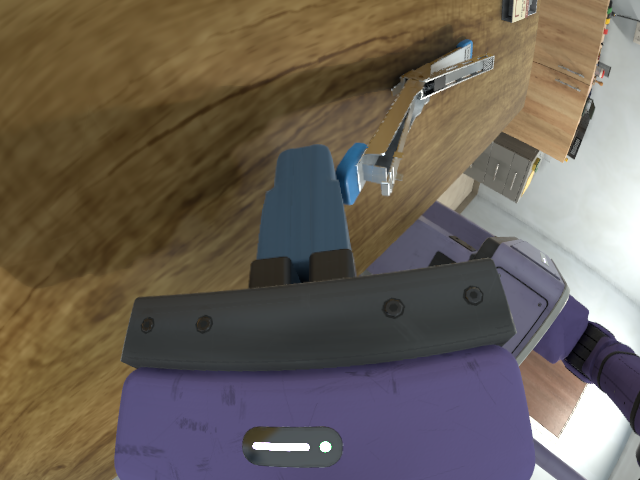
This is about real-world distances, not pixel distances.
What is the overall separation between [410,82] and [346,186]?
0.089 m

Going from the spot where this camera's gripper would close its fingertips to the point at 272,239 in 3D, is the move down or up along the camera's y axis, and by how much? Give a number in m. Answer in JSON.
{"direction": "down", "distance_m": 0.024}

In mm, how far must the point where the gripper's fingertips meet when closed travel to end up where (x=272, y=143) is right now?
28

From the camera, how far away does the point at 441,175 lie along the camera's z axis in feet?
0.957

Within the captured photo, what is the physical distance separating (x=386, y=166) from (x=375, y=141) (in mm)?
15

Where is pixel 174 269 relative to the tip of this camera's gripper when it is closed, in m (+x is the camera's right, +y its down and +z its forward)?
(-0.065, 0.038, 0.007)

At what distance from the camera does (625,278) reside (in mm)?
1899

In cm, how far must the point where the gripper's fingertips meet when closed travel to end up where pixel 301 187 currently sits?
3.0

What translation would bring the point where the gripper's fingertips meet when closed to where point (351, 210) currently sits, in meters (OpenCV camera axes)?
(0.025, 0.004, 0.084)

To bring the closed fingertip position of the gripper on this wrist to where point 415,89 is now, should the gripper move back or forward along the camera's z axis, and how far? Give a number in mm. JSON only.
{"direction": "forward", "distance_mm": 21}

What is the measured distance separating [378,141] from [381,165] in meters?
0.014

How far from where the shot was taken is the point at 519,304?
352 millimetres

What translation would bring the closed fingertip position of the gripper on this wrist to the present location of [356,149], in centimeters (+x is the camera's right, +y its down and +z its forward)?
(1.8, -1.2, -0.8)

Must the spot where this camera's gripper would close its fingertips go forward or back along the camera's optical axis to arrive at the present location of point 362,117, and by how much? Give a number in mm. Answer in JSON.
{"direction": "forward", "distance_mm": 39}

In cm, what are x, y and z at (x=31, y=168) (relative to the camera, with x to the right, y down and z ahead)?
(-9.5, -2.3, 6.9)

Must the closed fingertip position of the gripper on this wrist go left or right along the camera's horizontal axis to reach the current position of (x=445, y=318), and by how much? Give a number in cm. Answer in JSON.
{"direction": "right", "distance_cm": 2.9}

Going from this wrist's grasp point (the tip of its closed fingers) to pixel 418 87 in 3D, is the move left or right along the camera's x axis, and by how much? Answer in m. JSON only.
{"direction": "right", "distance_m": 0.058}

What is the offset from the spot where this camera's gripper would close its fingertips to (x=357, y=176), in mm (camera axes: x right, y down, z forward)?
(18, -1, -6)

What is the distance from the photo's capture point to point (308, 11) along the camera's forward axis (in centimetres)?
10.7

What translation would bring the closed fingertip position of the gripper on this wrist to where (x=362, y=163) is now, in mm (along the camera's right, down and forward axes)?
(21, -7, -6)
